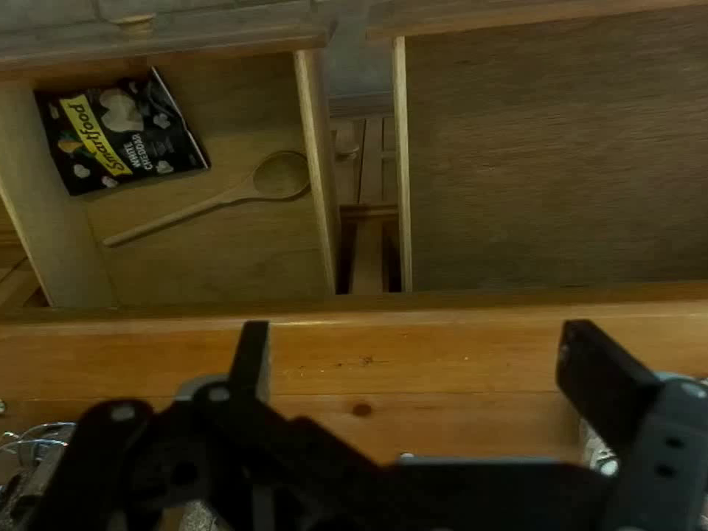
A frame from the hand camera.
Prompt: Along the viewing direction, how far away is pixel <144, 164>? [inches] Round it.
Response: 25

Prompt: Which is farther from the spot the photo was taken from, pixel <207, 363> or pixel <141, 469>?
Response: pixel <207, 363>

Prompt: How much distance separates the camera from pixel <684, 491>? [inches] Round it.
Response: 3

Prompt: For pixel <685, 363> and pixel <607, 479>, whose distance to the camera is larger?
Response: pixel <685, 363>

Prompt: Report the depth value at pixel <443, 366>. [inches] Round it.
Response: 18

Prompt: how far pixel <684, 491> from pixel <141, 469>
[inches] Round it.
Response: 3

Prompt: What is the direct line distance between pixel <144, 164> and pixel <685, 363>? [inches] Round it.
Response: 23

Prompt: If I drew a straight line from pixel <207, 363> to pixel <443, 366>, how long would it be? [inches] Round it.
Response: 8

